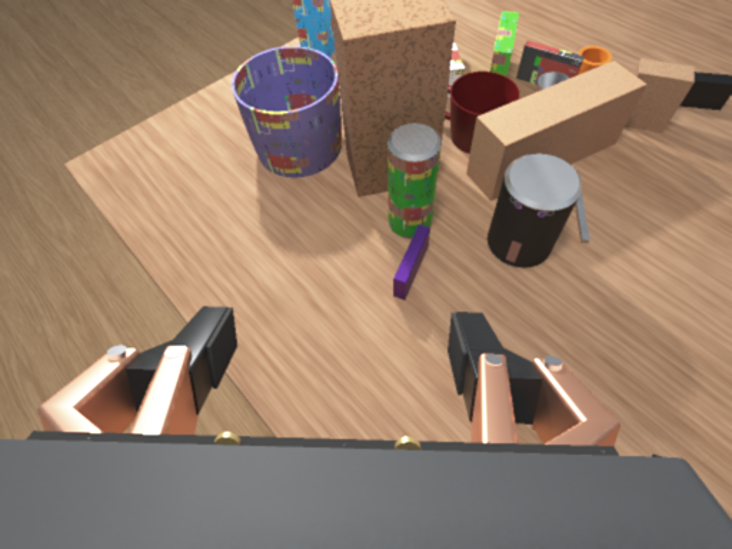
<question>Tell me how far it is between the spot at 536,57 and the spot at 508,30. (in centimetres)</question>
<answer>6 centimetres</answer>
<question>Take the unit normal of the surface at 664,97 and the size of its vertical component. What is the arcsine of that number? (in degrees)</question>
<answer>0 degrees</answer>
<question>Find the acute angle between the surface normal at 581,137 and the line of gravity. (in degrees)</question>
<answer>90 degrees</answer>
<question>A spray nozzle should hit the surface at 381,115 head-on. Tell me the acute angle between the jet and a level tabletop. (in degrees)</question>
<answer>0 degrees</answer>
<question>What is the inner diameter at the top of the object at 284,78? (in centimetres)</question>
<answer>12 centimetres</answer>
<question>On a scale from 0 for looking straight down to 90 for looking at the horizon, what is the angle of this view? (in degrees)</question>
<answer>32 degrees</answer>
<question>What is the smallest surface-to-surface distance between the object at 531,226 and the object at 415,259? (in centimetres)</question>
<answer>7 centimetres</answer>
